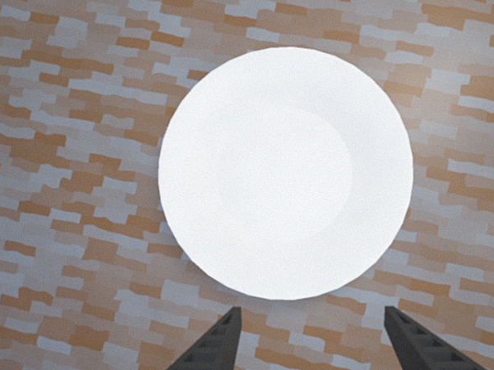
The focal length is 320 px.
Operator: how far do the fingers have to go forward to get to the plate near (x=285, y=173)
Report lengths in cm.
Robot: Around 14.6 cm forward.
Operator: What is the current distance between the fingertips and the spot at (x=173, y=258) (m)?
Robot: 0.177 m, roughly.
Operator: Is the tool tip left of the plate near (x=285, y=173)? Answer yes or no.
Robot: No.
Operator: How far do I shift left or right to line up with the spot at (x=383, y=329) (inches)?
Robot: It comes to 2.7 in to the right.
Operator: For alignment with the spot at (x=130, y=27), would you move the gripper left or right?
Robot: I'd say left.
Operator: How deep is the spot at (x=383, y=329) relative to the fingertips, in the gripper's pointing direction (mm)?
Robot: Around 110 mm forward.
